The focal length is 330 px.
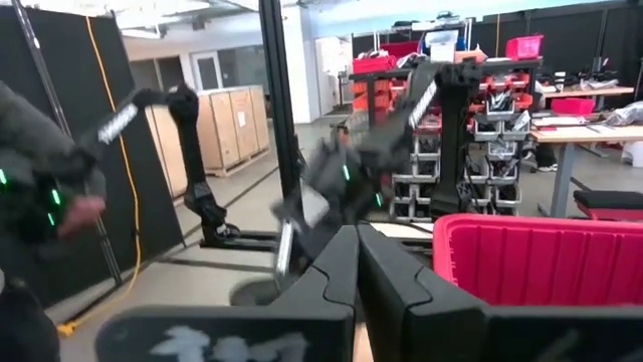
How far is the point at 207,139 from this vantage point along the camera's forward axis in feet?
12.72

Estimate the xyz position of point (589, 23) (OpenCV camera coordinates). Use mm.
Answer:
(2970, -1769, 3566)

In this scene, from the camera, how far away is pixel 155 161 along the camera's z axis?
2.45 m

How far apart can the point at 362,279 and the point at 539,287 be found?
0.47 metres

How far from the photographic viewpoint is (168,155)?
3.26 metres

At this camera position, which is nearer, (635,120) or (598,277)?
(598,277)

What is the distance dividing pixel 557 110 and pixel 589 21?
216.7cm

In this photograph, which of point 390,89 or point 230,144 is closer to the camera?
point 390,89

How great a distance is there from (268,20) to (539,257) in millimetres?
601

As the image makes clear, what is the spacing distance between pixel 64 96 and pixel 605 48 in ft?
16.71

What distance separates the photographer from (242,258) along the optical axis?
240.5 centimetres

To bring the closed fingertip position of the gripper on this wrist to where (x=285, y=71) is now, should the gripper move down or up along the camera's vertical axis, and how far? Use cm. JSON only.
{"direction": "up", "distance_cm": 24.4}

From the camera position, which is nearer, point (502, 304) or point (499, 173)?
point (502, 304)

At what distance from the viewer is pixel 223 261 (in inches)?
93.72

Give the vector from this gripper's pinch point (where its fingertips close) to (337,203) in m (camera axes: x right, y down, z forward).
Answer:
(0.009, 0.011, 0.343)

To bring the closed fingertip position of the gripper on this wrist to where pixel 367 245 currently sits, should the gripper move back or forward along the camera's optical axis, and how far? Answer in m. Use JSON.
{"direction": "back", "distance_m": 0.023}

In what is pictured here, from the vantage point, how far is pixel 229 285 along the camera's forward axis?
2.10 meters

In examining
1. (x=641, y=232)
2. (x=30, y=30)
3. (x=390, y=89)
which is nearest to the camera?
(x=641, y=232)

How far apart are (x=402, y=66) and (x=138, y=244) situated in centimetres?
229.3

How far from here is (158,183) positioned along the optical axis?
2.49m

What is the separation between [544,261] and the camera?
43.1cm

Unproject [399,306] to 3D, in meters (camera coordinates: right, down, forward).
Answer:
(0.015, 0.024, 0.062)

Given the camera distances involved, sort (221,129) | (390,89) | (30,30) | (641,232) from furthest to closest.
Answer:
(221,129), (390,89), (30,30), (641,232)

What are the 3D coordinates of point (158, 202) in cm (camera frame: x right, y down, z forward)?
(-128.0, 15.7, 250.3)

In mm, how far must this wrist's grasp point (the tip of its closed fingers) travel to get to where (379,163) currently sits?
357

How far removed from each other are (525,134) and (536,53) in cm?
46.0

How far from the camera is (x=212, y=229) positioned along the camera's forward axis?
0.84 meters
